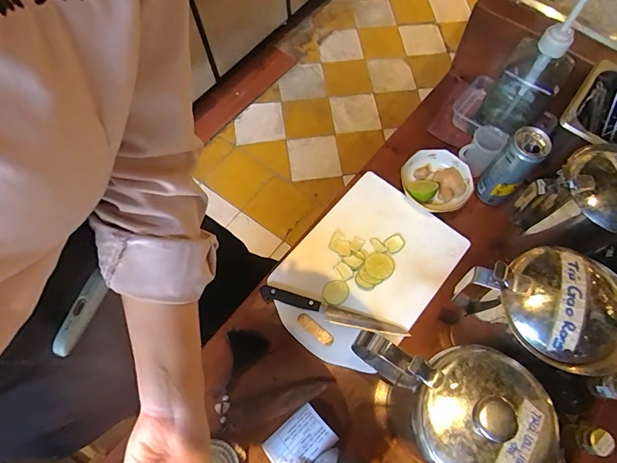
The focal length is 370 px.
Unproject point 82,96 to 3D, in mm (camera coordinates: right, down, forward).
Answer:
(-107, -65, 190)

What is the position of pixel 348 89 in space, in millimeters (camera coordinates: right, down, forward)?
(203, -703, 1824)

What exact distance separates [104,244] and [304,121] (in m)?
1.42

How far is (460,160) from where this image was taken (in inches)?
24.96

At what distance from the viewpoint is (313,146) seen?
5.264ft

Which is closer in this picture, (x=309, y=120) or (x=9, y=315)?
(x=9, y=315)

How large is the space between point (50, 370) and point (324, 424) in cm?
31.7

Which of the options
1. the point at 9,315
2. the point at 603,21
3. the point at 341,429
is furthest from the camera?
the point at 603,21

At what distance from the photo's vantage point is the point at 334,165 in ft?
5.10

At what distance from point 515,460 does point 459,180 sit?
43.4cm

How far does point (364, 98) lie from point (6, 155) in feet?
5.59

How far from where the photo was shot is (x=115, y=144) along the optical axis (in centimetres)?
21.9

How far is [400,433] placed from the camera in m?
0.49

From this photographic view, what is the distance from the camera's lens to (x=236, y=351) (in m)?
0.55

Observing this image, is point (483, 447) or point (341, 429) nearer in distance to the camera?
point (483, 447)

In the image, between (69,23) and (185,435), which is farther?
(185,435)

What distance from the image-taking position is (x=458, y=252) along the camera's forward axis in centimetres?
59.3

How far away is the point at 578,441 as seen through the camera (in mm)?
421

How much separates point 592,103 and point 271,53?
1.63 metres

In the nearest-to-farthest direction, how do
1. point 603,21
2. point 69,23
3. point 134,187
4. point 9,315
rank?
point 69,23, point 9,315, point 134,187, point 603,21

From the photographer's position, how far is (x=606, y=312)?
343mm

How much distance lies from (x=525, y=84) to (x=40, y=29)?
633mm

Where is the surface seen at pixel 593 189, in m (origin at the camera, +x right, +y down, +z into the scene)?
(0.330, -0.049, 0.396)
